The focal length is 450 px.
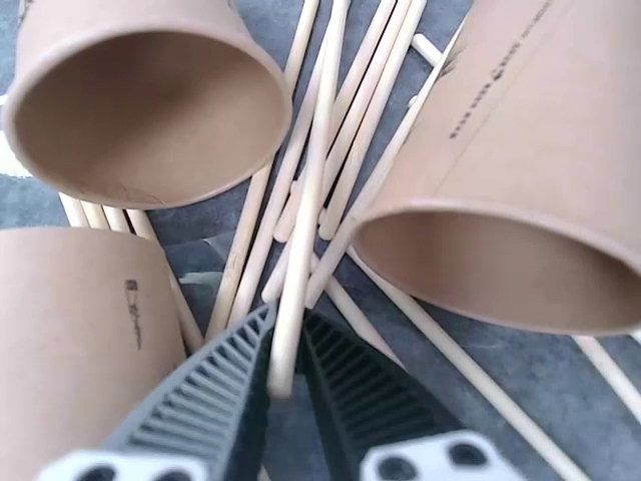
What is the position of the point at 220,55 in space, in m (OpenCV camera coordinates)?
(-0.034, -0.065, 0.158)

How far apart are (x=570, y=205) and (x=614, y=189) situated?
0.012 m

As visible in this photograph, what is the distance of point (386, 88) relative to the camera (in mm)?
170

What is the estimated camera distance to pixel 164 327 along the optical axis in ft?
0.367

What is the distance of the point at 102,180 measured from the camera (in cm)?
14.8

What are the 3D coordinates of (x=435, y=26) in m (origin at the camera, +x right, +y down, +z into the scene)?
(0.048, -0.089, 0.188)

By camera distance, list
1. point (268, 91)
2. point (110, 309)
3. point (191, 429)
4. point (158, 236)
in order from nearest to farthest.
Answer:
point (191, 429) → point (110, 309) → point (268, 91) → point (158, 236)

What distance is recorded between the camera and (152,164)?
16.3 cm

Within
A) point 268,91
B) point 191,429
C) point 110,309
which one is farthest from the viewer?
point 268,91

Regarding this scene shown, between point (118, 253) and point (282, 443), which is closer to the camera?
point (118, 253)

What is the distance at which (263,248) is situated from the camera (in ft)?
0.496

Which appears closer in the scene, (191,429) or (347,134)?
(191,429)

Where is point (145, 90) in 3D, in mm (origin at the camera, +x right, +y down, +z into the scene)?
(-64, -56, 168)

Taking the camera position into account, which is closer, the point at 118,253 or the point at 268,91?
the point at 118,253

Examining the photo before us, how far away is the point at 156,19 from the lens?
9.4cm

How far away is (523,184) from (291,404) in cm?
9.9

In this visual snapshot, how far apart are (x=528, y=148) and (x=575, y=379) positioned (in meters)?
0.098

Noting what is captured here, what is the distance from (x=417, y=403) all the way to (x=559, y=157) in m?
0.055

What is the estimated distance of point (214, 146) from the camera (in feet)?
0.546

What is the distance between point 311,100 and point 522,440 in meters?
0.137

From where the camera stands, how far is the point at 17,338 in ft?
0.275

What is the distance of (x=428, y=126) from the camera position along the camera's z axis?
0.112 metres

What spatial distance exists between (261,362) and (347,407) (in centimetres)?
2.3
